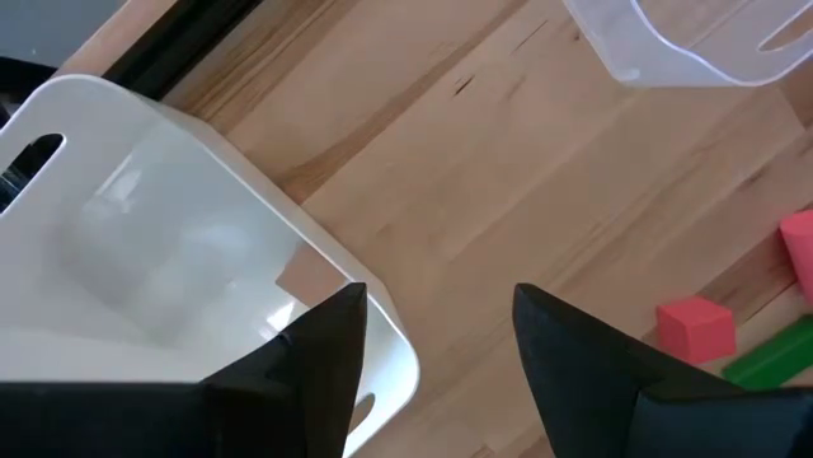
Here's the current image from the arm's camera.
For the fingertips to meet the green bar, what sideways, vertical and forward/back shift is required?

9.7 inches to the right, 4.8 inches down and 5.6 inches forward.

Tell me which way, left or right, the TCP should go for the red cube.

Right.

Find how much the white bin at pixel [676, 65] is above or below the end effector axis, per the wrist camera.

2.5 inches up.

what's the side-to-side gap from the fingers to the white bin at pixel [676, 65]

4.9 inches to the right.

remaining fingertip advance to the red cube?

5.0 inches.

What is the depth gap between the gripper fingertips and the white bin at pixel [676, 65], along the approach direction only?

5.0 inches.

